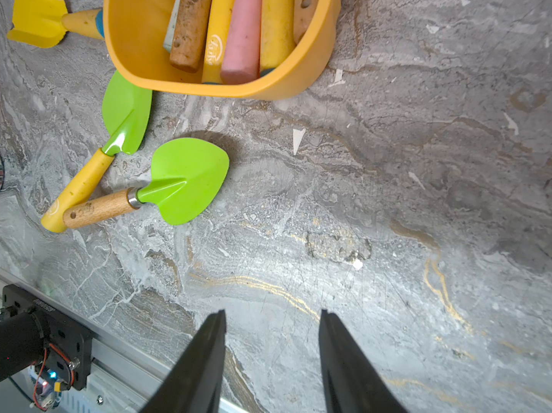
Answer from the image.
Question: With scissors working up from the picture's bottom, which of the yellow scoop at pixel (42, 20) or the shovel at pixel (188, 161) do they reach first?
Answer: the shovel

Question: To tow the shovel at pixel (188, 161) further from the centre of the photo, which side of it should the rope be tied to, right or left?
Answer: left

Question: Pushing it away from the image centre, which direction does the yellow scoop at pixel (42, 20) go: left or right?
Answer: left

Question: Sweeping a ruler's edge top-to-bottom across the picture, which object does it meet first, the wooden handle at pixel (108, 206) or the yellow scoop at pixel (42, 20)?
Answer: the yellow scoop

Question: From the camera's view, which side of the yellow handle at pixel (76, 194) should you push, left or right, to slide it away from the shovel at pixel (188, 161)?
Answer: right

Question: To set a cup down right next to the yellow handle at pixel (76, 194), which side of the image should it go on, right or left?
Answer: left

